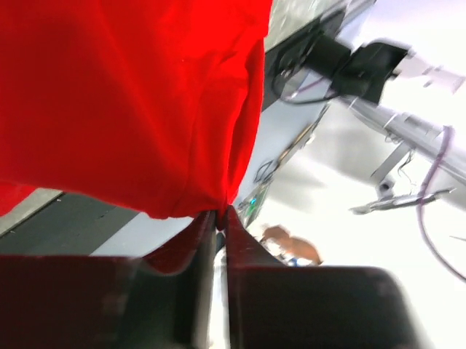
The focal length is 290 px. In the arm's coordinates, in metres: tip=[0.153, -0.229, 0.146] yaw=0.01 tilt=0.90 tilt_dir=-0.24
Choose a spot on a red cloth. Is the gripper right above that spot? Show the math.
Red cloth: at (132, 98)
Spot straight below the gripper: (178, 176)
Error right in the image ≈ 0.017 m (as if seen from straight overhead; perspective puts the point's pixel left of the landing spot)
Error up in the image ≈ 0.010 m
Image right, in the arm's axes = (cos(yaw), sin(yaw)) = (cos(0.01), sin(0.01)) = (1.000, 0.010)
Image up, in the arm's axes = (-sin(yaw), cos(yaw)) = (-0.010, 1.000)
Move = error right × image right + error up × image up = 0.017 × (1.000, 0.010) + 0.010 × (-0.010, 1.000) = (0.017, 0.010) m
Target = tip + move = (0.153, -0.229) + (0.017, 0.010) = (0.170, -0.219) m
Distance to move = √(0.017² + 0.010²) = 0.01972 m
Lined up (within 0.02 m)? 0.01972 < 0.02, so yes
